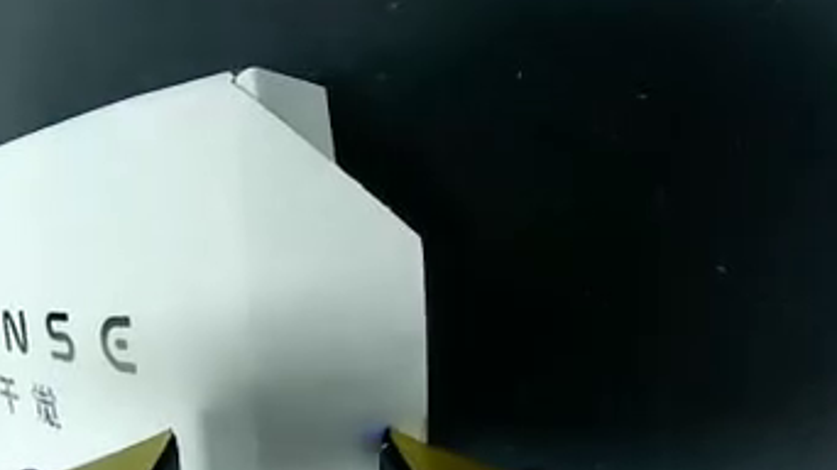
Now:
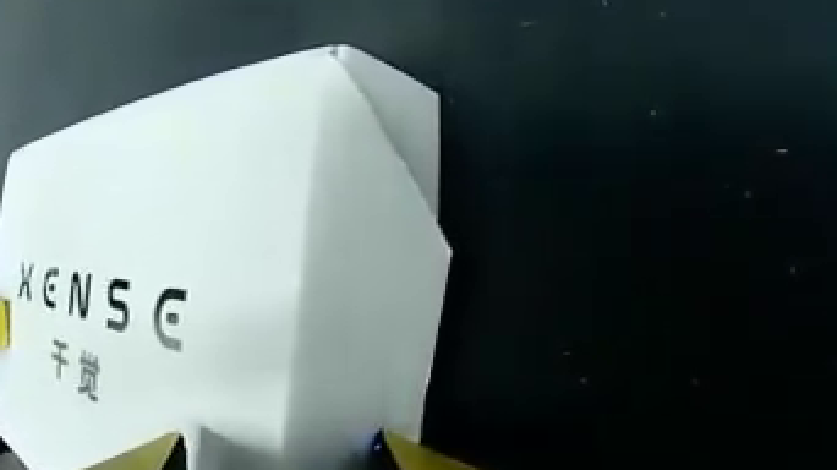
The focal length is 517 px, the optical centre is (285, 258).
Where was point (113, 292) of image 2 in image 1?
[52, 325]
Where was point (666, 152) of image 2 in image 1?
[535, 112]
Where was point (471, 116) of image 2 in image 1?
[349, 98]
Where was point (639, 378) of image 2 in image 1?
[537, 305]
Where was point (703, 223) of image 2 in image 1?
[575, 169]
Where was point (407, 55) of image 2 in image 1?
[280, 46]
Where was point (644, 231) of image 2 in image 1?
[522, 182]
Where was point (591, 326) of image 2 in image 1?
[487, 269]
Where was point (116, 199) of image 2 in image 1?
[30, 233]
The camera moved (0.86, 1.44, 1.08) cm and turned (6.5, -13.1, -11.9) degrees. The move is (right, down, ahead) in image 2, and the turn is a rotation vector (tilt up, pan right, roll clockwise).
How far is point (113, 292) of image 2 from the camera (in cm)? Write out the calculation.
Match in image 1: (52, 325)
Lens distortion: too large to triangulate
Depth by eye ≈ 14.2 cm
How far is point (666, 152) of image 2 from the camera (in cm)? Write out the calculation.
Match in image 1: (535, 112)
Lens distortion: too large to triangulate
Depth by eye ≈ 8.6 cm
